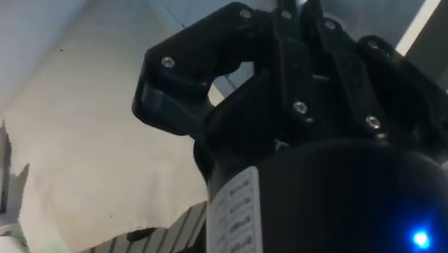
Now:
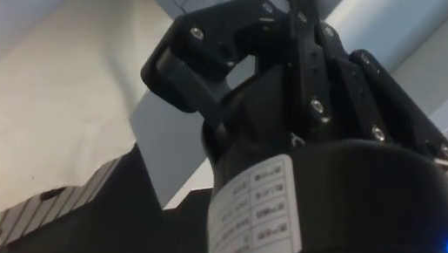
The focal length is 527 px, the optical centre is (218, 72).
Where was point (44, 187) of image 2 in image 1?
[128, 226]
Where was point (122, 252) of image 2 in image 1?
out of view
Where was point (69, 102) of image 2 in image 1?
[125, 137]
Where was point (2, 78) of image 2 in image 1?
[37, 111]
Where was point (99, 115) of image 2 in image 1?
[167, 152]
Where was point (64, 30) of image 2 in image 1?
[93, 62]
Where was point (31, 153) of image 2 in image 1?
[99, 190]
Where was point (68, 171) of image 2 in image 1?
[148, 211]
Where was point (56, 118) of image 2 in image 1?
[115, 154]
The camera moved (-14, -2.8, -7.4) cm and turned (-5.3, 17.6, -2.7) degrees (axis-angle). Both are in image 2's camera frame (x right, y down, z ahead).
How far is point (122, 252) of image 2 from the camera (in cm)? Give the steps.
Match in image 1: out of view, so can't triangulate
Depth: about 114.7 cm
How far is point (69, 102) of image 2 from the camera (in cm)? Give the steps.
Match in image 1: (125, 137)
Lens distortion: small
With the camera's turn undone = (125, 137) rotated by (5.3, -17.6, 2.7) degrees = (-58, 83)
Shift in x = -58 - 69 = -127 px
Pixels from centre = -58 - 218 = -276 px
Depth = (focal length * move right - pixels from centre * move ahead) / shift = (527 * (-14) - (-276) * (-7.4)) / (-127) = (-7378 - 2042.4) / (-127) = -9420.4 / (-127) = 74.2 cm
